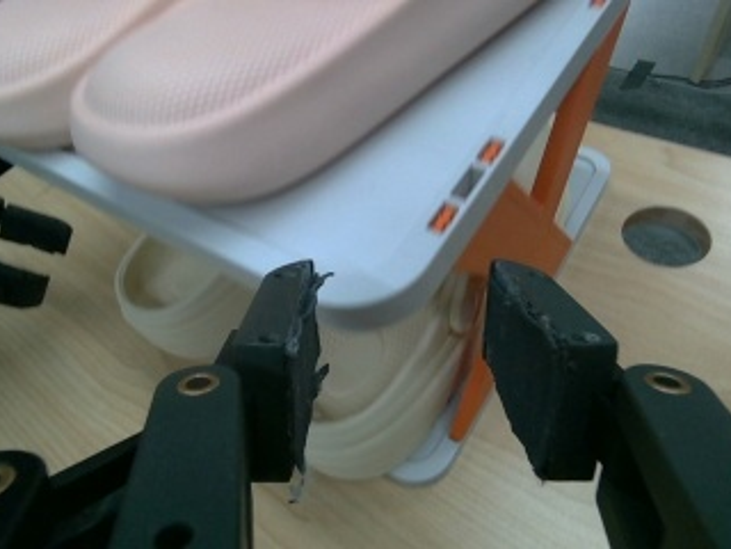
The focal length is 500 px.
**What's the z-distance of the surface at <432, 385> from the camera, in cm?**
22.9 centimeters from the camera.

**What's the depth to the surface at <627, 449>, in cm?**
It's about 6.7 centimeters away.

**Tell me how far it is between the surface at <384, 35> and the surface at <170, 367>. [cm]**
Straight line: 26.3 centimeters.

